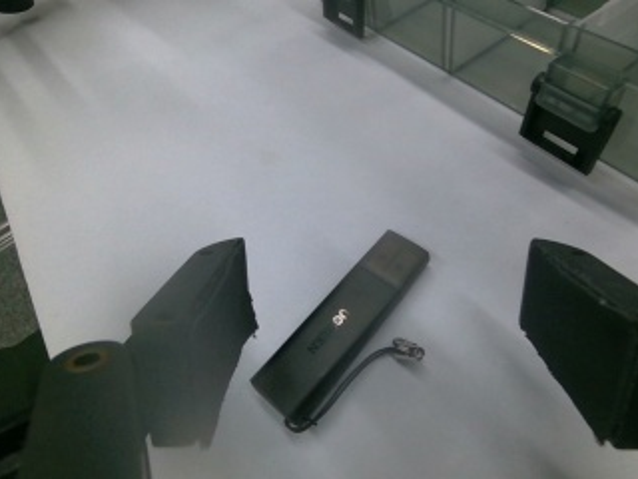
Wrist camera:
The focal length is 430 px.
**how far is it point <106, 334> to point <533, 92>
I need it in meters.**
approximately 0.157 metres

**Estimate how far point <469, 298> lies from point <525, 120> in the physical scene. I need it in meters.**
approximately 0.064 metres

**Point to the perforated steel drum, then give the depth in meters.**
I don't see any perforated steel drum in this image.

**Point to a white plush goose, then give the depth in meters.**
There isn't a white plush goose in this view.

